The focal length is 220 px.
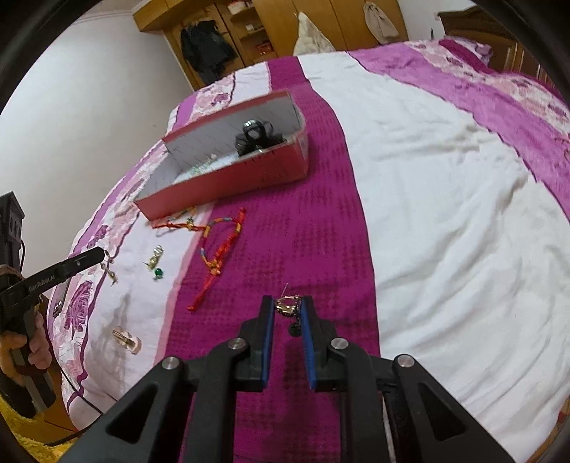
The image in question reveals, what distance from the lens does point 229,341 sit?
7.8 centimetres

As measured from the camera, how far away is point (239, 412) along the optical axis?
0.117 m

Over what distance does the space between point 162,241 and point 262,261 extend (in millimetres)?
169

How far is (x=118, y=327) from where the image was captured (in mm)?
198

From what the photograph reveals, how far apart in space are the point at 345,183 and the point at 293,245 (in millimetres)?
92

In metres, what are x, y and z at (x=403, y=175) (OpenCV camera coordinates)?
(0.124, -0.075, 0.196)

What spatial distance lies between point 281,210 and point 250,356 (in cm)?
17.1

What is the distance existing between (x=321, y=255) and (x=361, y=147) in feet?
0.559

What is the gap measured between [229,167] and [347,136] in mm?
173

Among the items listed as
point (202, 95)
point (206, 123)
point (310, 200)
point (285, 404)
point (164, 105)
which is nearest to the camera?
point (285, 404)

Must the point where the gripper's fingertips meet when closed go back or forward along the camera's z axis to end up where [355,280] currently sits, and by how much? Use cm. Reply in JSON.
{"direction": "forward", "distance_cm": 2.0}

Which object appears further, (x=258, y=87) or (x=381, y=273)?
(x=258, y=87)

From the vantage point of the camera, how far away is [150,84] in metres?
1.673

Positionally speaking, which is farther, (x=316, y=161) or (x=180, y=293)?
(x=316, y=161)

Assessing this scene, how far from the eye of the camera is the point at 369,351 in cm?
11.7

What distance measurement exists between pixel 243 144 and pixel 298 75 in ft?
2.873

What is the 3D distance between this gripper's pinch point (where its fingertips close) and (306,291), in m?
0.031

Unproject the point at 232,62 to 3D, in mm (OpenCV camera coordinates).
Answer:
(-731, -2548, 2150)

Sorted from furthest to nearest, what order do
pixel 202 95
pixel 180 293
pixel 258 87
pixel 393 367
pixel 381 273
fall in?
1. pixel 202 95
2. pixel 258 87
3. pixel 180 293
4. pixel 381 273
5. pixel 393 367

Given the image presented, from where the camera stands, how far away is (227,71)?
224.5 centimetres

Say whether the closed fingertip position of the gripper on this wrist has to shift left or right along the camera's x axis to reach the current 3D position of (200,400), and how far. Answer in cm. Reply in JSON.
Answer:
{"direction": "left", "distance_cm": 2.6}

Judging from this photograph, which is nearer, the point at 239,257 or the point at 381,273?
the point at 381,273

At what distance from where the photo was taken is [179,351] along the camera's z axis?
0.516 ft

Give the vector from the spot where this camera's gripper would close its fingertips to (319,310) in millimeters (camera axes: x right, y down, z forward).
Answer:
(23, 7, 16)

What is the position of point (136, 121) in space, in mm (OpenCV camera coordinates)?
(-1545, -1313, 1609)

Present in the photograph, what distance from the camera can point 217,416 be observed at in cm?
4.3

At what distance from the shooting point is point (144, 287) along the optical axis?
221 millimetres
